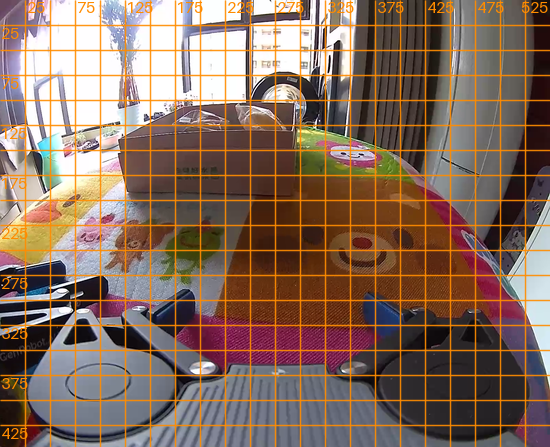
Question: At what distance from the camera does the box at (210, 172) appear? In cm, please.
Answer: Around 24.9 cm.

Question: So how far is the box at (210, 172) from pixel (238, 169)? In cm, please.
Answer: Around 3.0 cm.

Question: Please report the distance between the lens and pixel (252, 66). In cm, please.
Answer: Around 224.1 cm.

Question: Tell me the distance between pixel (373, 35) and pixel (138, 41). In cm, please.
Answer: Around 253.2 cm.

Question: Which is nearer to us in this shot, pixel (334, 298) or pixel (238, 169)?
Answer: Pixel (334, 298).

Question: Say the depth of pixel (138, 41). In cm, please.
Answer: Around 183.8 cm.

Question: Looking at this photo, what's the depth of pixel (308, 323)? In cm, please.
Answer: Around 13.9 cm.

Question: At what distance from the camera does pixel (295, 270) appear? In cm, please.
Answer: Around 17.5 cm.

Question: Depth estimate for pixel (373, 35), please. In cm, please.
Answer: Around 62.5 cm.

